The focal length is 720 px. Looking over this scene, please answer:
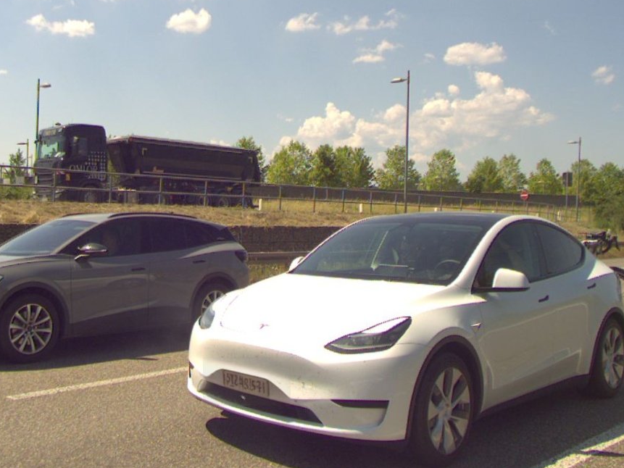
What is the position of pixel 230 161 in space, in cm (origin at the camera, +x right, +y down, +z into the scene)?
(-388, -326, 3379)

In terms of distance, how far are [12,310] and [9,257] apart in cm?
104

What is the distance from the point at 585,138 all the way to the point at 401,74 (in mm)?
30272

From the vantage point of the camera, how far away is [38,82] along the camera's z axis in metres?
33.6

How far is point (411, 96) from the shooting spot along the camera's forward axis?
34.0 meters

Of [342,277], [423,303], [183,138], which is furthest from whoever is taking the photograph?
[183,138]

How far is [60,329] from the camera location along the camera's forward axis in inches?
296

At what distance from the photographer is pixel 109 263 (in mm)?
8091

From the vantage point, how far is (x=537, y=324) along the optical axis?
5.80 m

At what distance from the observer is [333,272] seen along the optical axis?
5957 millimetres

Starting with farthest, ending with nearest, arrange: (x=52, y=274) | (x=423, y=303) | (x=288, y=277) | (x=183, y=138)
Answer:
1. (x=183, y=138)
2. (x=52, y=274)
3. (x=288, y=277)
4. (x=423, y=303)

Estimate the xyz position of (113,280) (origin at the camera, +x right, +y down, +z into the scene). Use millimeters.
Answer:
(-2292, 525, 8100)

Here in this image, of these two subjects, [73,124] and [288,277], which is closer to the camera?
[288,277]

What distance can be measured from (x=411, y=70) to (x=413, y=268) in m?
29.2

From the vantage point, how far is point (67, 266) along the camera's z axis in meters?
7.66

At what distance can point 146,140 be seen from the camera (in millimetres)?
29686

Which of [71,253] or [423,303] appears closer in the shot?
[423,303]

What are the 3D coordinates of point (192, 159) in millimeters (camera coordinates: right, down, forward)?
(-5384, -3236, 31929)

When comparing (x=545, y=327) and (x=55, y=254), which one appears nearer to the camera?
(x=545, y=327)

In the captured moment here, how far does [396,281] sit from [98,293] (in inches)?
155

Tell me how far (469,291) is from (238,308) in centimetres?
167

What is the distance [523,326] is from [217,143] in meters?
29.1

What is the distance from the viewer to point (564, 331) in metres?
6.19
